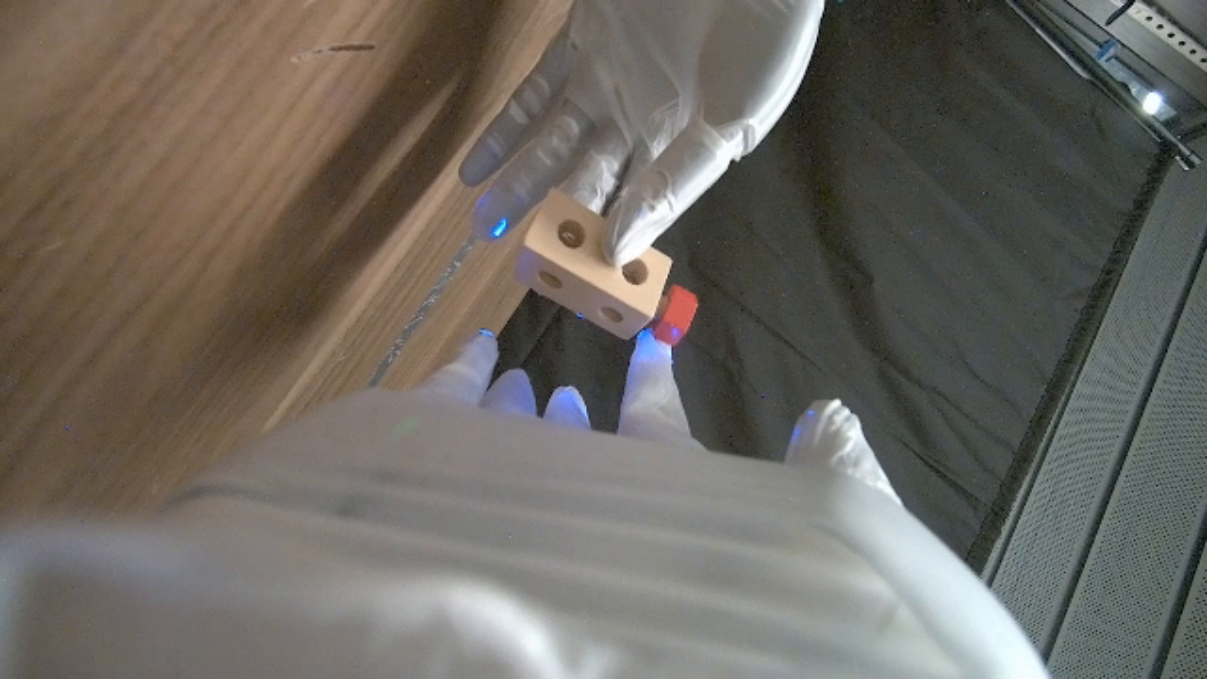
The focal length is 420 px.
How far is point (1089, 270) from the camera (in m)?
0.743
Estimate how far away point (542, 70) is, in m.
0.229
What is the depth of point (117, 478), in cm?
18.3
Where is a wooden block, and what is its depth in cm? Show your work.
Position in the image: (562, 270)
Endpoints: (528, 229), (657, 308)
Apparent span = sqrt((657 - 528)**2 + (308 - 229)**2) = 151 px
Physical span ~ 6.5 cm
Distance from the camera = focal length * physical span / apparent span = 420 * 6.5 / 151 = 18.1 cm
